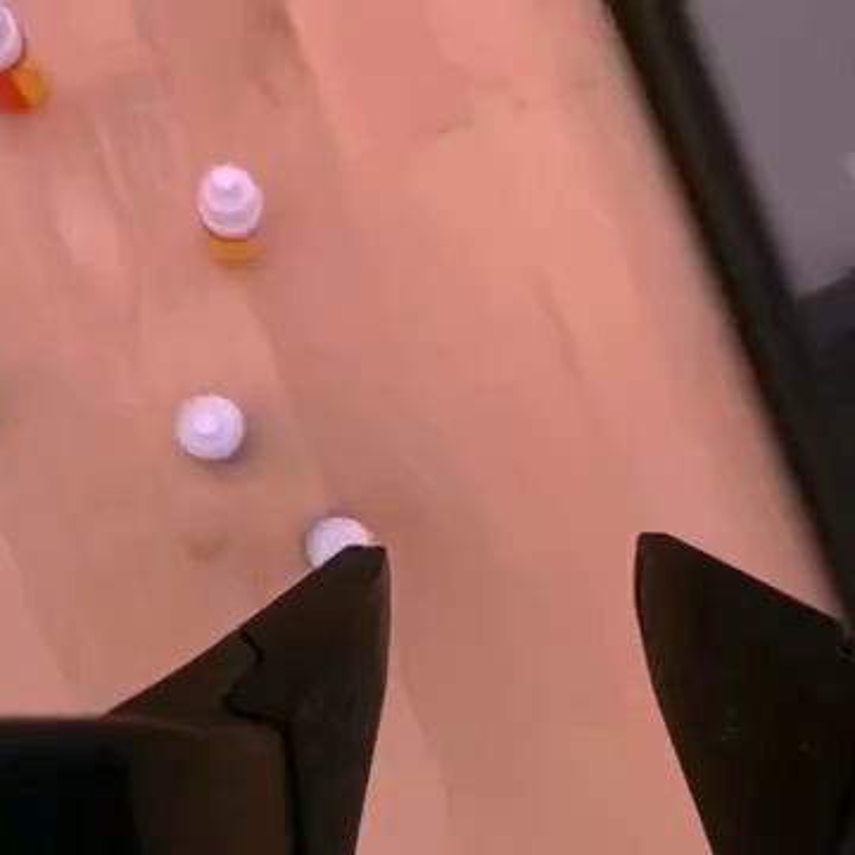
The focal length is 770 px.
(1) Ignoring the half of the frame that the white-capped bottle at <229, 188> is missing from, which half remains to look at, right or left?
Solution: Left.
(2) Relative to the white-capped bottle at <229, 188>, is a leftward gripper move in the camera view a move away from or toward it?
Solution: Toward.
